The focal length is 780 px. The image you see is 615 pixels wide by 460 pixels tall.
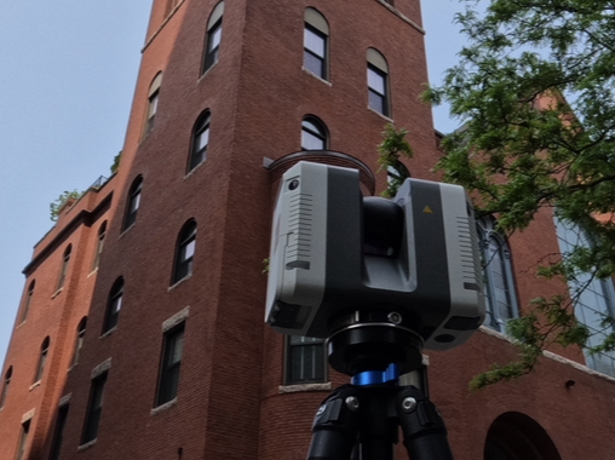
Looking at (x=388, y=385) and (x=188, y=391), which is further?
(x=188, y=391)

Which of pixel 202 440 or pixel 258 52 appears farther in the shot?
pixel 258 52

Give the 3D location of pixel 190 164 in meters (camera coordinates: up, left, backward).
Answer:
(1.68, 2.93, -19.79)

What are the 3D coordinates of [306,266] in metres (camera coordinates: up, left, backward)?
(-0.10, 0.00, -2.10)

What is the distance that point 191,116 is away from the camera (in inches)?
806

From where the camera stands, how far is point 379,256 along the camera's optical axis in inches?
92.4

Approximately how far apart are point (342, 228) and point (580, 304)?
69.2 feet

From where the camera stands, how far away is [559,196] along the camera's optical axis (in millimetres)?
9726

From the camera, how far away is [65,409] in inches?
891

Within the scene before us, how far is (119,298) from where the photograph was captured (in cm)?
2151

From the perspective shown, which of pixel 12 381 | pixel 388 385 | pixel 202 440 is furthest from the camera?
pixel 12 381

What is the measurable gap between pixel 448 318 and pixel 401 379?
0.22 m

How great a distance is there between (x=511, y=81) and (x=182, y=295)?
9.66 m

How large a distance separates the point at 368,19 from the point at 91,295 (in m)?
12.3

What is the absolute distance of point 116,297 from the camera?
70.9 feet

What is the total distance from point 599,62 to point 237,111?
10.5 m

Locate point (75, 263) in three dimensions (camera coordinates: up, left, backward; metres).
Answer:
(-1.13, 8.00, -27.46)

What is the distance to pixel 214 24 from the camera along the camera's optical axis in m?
21.9

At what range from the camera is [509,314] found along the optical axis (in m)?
20.9

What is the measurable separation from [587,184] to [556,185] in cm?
43

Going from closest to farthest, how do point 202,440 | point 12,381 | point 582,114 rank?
point 582,114
point 202,440
point 12,381

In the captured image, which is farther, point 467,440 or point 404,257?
point 467,440

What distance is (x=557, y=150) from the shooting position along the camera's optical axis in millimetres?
9973
